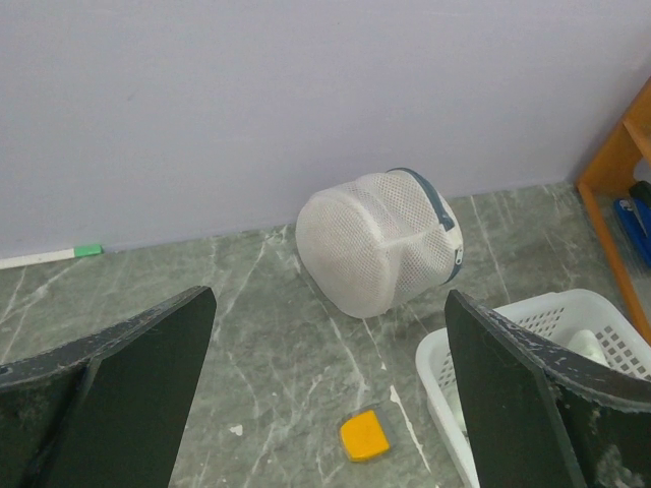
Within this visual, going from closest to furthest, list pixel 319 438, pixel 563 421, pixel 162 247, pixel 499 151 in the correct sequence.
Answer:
pixel 563 421
pixel 319 438
pixel 162 247
pixel 499 151

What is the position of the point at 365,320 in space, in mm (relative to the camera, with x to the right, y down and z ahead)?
(52, 99, 563)

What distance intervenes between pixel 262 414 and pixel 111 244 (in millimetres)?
303

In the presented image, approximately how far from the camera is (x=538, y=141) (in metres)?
0.706

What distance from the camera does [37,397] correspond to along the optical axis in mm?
68

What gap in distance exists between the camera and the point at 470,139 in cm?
65.3

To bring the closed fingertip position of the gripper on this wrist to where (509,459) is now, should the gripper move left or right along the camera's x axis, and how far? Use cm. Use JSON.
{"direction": "right", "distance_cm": 3.8}

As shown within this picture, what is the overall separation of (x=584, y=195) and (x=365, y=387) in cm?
55.4

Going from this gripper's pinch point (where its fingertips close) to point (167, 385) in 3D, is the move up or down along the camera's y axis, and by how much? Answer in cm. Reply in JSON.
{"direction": "down", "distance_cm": 1.8}

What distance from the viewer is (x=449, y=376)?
0.483 m

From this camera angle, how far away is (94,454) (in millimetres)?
83

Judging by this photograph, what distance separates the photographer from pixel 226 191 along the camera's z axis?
0.582m

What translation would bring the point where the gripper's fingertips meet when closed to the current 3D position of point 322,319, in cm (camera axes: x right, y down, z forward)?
(-0.4, 7.7, 40.7)

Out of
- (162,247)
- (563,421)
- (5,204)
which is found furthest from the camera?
(162,247)

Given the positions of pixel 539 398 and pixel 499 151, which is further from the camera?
pixel 499 151

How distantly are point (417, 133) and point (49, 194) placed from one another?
1.524 ft

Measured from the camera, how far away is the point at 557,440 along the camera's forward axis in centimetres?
6.9

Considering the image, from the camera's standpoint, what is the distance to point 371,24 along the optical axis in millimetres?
475

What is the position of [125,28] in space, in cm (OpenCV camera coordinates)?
(-18.2, -19.7, 40.9)

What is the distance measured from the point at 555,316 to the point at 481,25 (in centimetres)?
35.8

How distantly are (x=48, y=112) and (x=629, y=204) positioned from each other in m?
0.858

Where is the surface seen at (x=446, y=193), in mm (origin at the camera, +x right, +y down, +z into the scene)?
(202, -84, 726)

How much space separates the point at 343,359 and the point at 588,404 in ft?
1.566

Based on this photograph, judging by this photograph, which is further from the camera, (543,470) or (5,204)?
(5,204)

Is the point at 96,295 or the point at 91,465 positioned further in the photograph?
the point at 96,295

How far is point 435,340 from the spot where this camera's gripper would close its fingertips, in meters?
0.317

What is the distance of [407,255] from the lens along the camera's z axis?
483 mm
